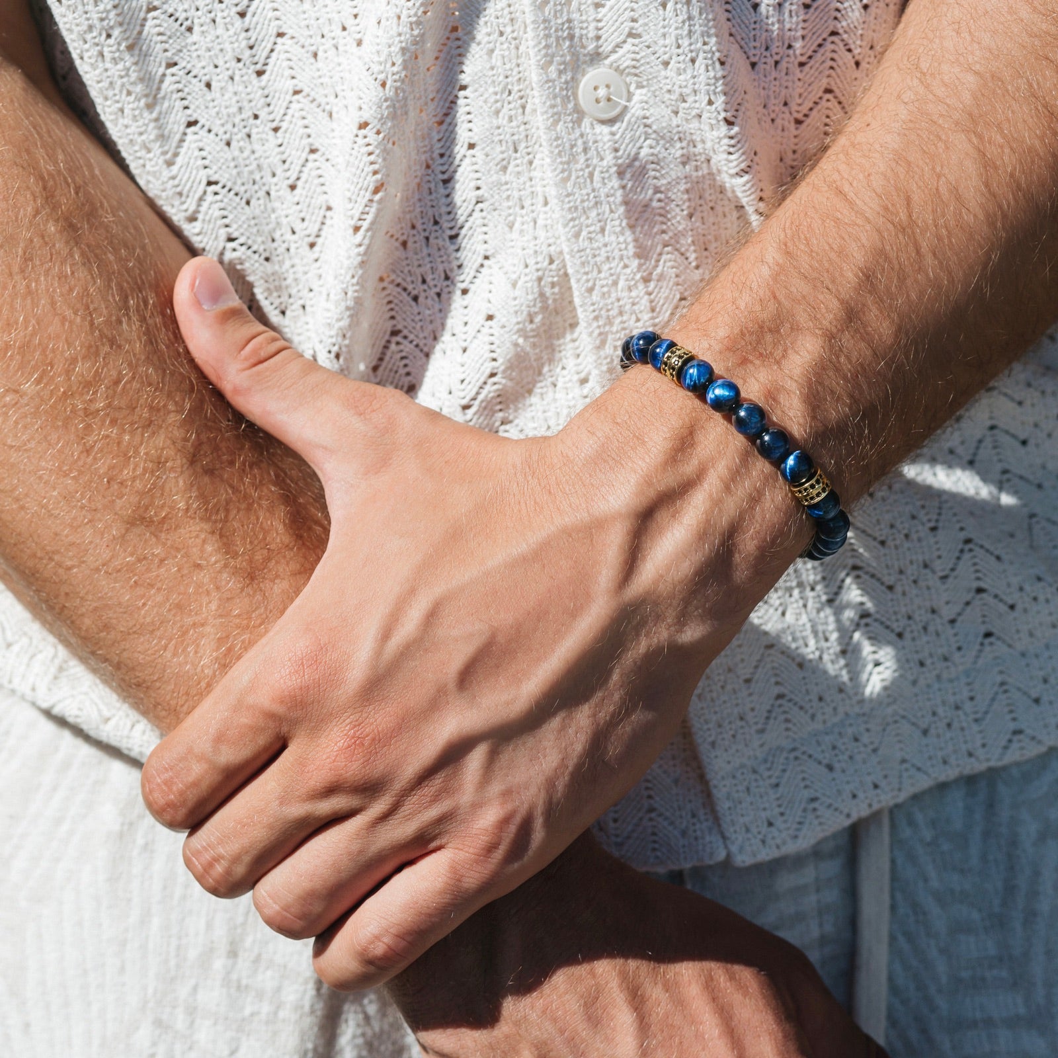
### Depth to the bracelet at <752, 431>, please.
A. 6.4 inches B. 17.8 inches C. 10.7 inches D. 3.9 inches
C

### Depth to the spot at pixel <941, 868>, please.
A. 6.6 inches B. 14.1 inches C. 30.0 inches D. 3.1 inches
B

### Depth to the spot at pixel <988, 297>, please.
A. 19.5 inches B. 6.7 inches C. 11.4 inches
C

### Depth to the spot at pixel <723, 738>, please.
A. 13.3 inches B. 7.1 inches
A

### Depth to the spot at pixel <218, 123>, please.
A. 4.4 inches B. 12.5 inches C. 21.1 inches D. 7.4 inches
B

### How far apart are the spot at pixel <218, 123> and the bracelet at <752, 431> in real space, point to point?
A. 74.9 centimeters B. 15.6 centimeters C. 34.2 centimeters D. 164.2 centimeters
B

